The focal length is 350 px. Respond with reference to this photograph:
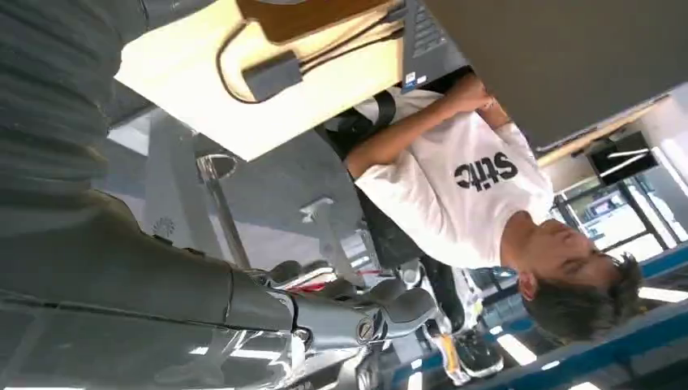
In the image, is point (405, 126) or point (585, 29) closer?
point (585, 29)

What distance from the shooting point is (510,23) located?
1.093ft

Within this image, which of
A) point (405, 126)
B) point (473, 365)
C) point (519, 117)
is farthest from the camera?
point (473, 365)

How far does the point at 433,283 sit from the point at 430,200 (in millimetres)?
1303

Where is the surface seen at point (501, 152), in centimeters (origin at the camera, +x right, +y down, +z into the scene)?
(39.8, -11.4, 88.5)

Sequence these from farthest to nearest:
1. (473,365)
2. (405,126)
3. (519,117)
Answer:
(473,365) > (405,126) > (519,117)

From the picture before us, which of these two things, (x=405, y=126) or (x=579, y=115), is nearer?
(x=579, y=115)

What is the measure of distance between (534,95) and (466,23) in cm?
10.1

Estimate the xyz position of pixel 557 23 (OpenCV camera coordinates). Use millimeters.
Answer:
(199, -162, 324)

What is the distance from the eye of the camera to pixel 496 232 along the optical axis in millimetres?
852

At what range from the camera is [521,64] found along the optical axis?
0.314 meters

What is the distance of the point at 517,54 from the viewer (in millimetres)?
319

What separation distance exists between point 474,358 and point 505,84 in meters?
1.983

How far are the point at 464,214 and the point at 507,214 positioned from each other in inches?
3.94

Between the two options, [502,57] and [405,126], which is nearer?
[502,57]

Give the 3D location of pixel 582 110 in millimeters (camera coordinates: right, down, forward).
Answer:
(196, -71, 286)

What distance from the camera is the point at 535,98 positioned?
29.9cm

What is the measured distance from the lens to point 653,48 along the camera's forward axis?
0.297 m

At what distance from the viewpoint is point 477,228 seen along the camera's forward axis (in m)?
0.865

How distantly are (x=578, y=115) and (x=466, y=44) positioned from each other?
0.391ft

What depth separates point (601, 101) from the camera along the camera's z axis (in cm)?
28.6

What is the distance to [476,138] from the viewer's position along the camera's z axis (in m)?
0.890

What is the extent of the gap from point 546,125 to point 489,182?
613 millimetres
